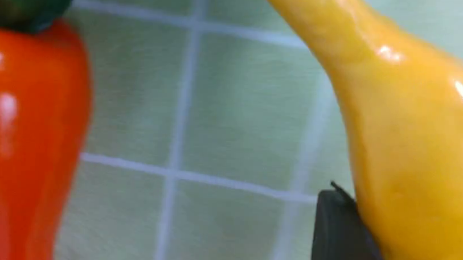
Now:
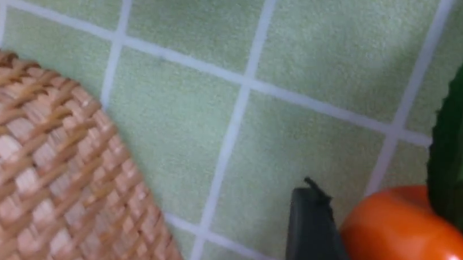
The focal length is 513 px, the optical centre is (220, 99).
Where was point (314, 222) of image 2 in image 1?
on the gripper
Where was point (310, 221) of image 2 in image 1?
on the gripper
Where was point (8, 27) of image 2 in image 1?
out of view
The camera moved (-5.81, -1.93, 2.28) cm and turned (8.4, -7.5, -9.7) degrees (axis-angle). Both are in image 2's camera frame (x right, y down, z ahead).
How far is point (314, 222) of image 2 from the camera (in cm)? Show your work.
Match in image 1: it moves with the camera, so can't triangulate
Estimated depth ≈ 10.0 cm
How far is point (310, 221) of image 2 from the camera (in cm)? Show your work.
Match in image 1: it moves with the camera, so can't triangulate
Estimated depth ≈ 10.0 cm
